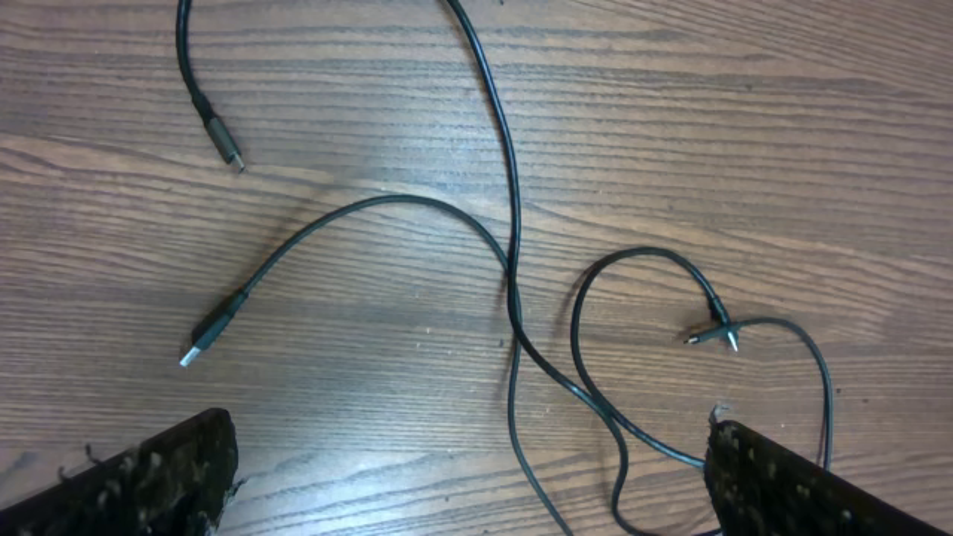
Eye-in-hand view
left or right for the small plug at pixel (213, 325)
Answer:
left
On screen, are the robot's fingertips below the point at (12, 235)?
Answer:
yes
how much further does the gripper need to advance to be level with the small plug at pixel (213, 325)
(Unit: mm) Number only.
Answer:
146
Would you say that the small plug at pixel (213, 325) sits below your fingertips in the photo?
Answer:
no
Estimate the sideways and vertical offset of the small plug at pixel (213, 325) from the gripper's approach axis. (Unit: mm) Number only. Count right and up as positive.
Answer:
-141, -68
